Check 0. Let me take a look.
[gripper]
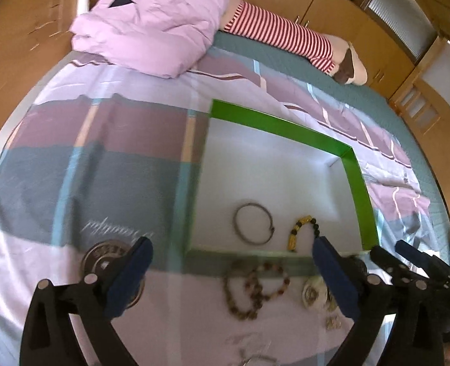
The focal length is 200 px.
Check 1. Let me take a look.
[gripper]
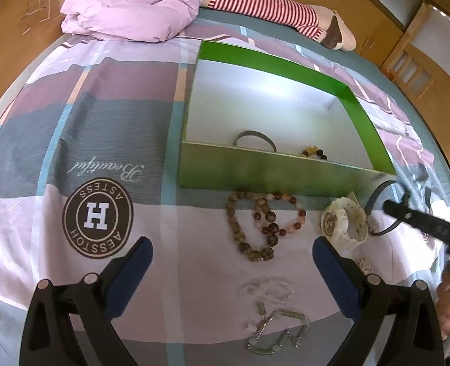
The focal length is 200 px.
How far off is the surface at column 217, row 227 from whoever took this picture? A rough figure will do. Roughly 18 centimetres
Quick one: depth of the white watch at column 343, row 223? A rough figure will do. Roughly 18 centimetres
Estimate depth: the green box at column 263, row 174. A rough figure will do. Roughly 18 centimetres
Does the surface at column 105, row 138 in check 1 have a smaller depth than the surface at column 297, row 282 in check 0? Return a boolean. True
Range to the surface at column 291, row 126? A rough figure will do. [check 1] Roughly 28 centimetres
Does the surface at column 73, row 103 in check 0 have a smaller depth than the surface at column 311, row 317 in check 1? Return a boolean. False
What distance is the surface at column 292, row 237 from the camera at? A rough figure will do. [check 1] Roughly 20 centimetres
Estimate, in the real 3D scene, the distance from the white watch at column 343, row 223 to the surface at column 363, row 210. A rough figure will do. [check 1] Roughly 5 centimetres
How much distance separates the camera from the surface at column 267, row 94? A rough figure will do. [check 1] Roughly 31 centimetres
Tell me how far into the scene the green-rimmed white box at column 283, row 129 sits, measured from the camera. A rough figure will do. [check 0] Roughly 30 centimetres
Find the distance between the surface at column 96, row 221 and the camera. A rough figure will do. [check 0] Roughly 20 centimetres
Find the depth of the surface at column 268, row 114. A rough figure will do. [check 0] Roughly 28 centimetres
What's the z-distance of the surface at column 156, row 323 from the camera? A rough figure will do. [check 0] Roughly 17 centimetres
